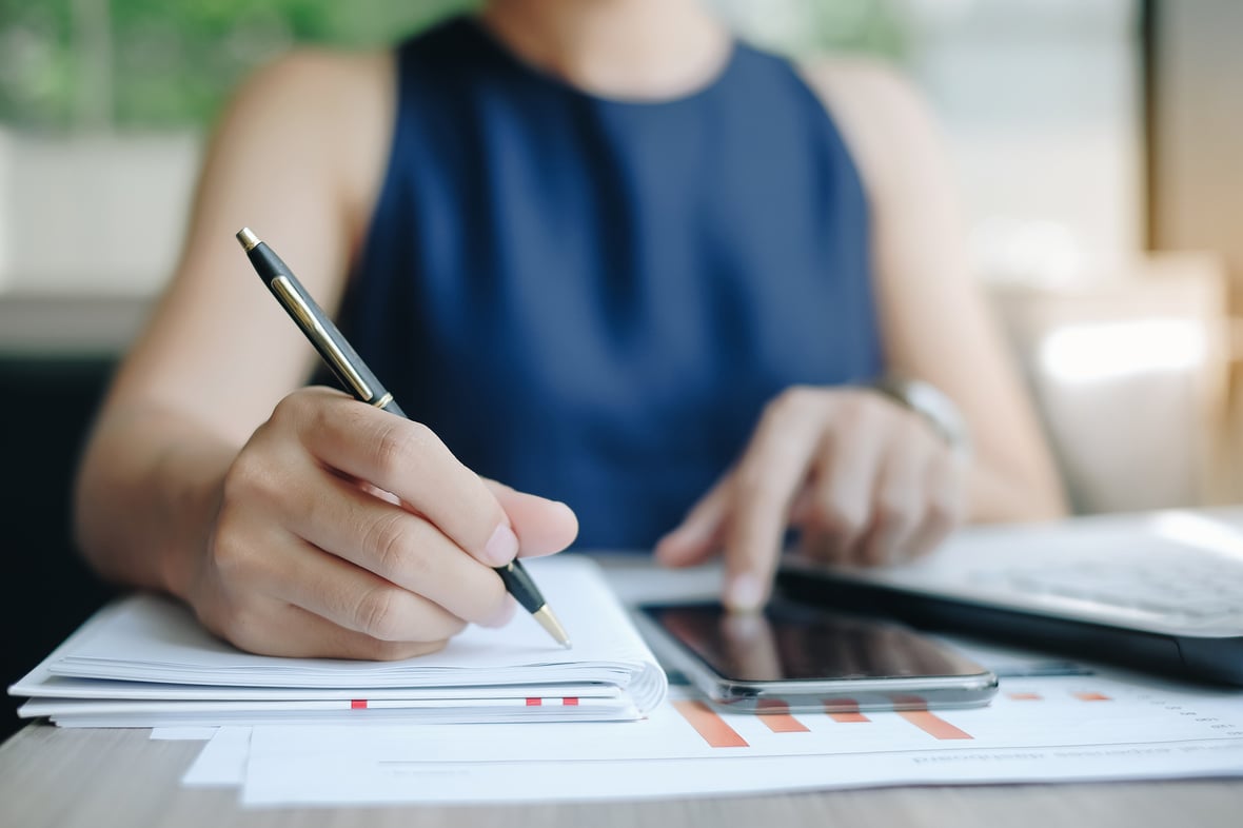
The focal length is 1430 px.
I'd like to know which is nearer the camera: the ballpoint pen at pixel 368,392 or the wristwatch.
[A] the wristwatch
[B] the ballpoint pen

[B]

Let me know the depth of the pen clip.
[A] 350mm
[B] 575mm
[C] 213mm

[A]

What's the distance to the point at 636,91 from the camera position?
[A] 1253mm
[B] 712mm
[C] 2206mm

[B]

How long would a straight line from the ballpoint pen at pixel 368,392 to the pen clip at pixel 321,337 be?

18mm.

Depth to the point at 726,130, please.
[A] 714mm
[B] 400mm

[A]

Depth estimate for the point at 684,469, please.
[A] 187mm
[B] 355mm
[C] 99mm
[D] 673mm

[D]

